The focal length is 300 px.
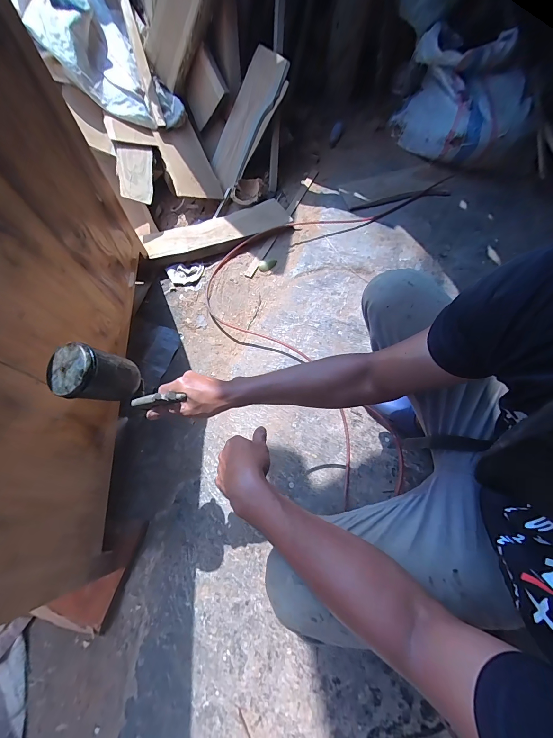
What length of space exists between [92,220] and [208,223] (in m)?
0.469

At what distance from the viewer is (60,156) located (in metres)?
0.644

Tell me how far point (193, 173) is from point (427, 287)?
1076 millimetres

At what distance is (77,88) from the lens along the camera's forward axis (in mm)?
1021

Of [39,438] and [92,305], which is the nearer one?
[39,438]

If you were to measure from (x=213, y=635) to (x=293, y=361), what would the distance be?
68.0 cm

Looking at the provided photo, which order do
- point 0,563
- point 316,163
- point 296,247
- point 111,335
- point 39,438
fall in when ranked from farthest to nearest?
point 316,163 > point 296,247 > point 111,335 > point 39,438 > point 0,563

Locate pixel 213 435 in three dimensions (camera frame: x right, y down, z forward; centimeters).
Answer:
(-17.5, 18.6, 83.4)

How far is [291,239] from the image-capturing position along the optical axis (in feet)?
3.689

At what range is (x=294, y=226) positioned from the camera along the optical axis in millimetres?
1113

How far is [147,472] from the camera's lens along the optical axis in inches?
32.25

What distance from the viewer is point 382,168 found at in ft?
3.847

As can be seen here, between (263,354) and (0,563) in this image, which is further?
(263,354)

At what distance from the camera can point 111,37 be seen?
1108mm

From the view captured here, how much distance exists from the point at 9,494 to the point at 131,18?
1725mm

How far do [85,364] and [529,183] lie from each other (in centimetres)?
150.8

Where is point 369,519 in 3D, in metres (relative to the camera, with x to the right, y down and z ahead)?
(0.140, 0.226, 0.448)

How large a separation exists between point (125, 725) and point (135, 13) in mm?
2285

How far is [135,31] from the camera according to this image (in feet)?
3.790

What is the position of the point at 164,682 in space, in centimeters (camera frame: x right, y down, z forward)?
(-23.2, 64.6, 61.5)

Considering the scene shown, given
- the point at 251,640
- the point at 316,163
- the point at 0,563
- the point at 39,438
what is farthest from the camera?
the point at 316,163

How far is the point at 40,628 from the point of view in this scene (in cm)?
71.3

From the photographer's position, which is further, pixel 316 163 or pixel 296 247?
pixel 316 163
